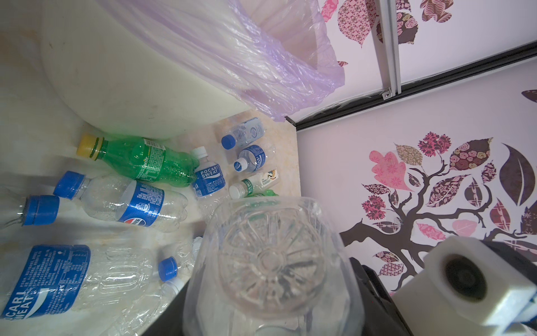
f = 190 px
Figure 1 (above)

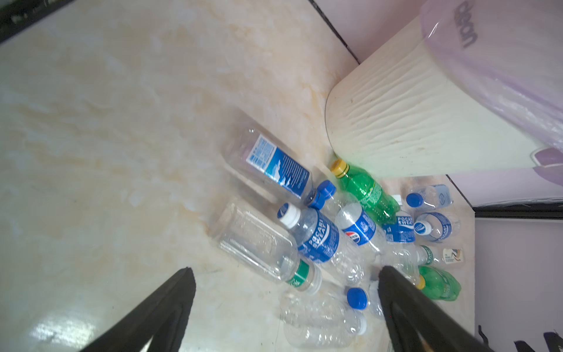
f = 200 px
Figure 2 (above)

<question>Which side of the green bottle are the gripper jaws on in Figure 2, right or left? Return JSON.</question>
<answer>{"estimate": "left"}</answer>
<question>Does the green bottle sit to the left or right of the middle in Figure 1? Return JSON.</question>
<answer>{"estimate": "left"}</answer>
